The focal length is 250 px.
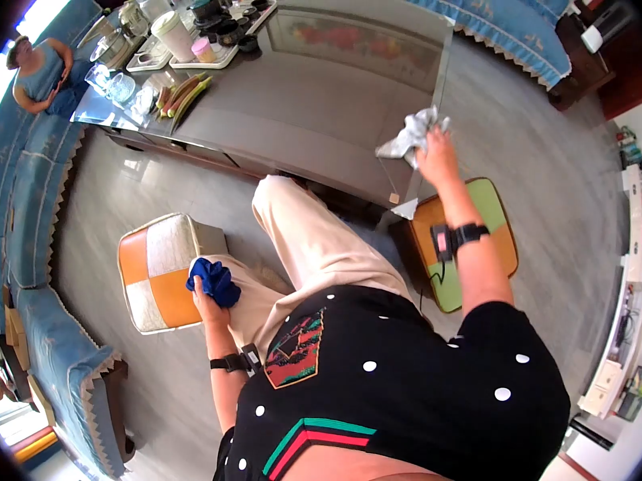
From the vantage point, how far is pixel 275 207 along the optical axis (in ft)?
1.731

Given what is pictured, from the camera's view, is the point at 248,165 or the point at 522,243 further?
the point at 522,243

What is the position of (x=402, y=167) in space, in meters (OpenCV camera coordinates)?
(0.177, -0.160, 0.503)

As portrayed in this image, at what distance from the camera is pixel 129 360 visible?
94.4 centimetres

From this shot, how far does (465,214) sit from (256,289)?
1.615 feet

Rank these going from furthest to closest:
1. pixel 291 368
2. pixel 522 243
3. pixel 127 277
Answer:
pixel 522 243 > pixel 127 277 > pixel 291 368

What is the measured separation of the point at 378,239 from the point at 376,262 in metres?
0.481

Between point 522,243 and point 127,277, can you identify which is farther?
point 522,243

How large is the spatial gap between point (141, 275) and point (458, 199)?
2.821ft

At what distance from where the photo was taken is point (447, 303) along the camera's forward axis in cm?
62.6

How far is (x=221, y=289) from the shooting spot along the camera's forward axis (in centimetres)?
47.6

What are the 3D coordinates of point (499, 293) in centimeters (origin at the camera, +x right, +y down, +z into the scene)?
(27.6, 8.3, 30.4)

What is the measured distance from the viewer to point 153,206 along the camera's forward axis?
3.375 ft

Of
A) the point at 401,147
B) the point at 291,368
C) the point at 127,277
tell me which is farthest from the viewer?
the point at 127,277

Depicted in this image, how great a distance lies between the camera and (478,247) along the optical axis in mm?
349

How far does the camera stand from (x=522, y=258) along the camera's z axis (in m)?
0.980

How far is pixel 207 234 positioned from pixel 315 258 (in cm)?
68.0

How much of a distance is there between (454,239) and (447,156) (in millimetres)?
171

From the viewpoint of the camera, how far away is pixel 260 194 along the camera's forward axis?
0.548 m

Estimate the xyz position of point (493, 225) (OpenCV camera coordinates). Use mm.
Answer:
(498, -45, 589)

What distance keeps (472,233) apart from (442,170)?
0.434ft

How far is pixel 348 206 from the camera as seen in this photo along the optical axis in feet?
2.587

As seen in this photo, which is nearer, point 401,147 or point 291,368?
point 291,368
